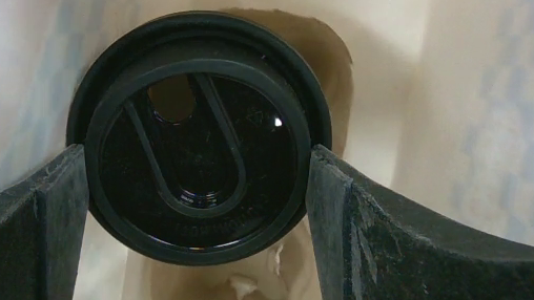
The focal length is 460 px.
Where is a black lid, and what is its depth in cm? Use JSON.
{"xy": [199, 121], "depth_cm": 14.3}
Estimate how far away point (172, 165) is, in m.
0.148
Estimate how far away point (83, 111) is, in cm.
14.6
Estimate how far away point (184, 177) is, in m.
0.150
